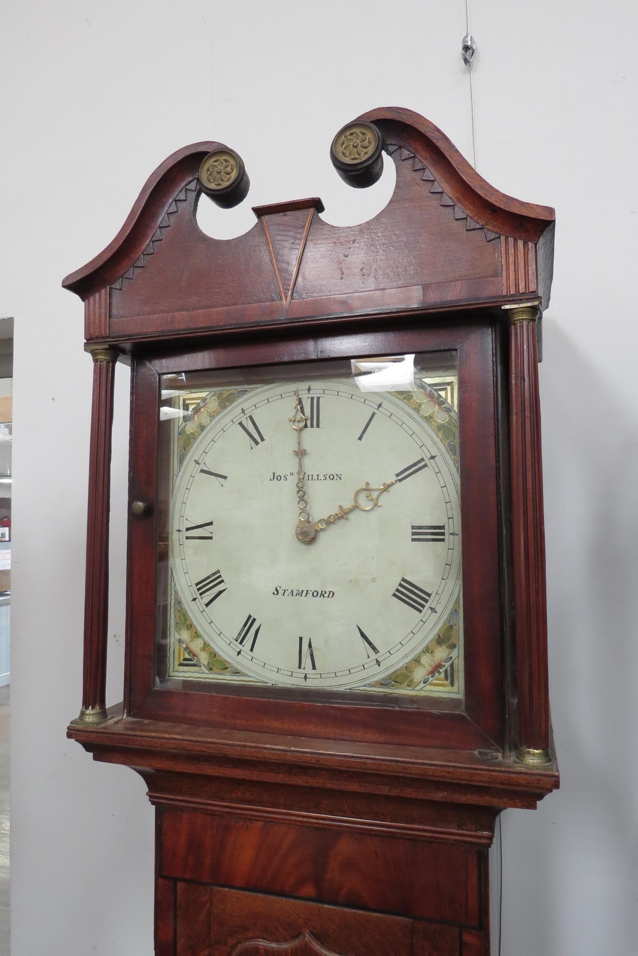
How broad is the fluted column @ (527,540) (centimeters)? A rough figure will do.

3 cm

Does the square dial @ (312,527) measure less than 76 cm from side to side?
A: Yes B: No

A

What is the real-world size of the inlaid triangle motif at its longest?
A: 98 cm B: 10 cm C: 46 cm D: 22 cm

B

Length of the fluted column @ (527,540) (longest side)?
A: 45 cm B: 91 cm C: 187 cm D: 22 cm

A

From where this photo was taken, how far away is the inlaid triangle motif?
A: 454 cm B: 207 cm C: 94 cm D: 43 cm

C

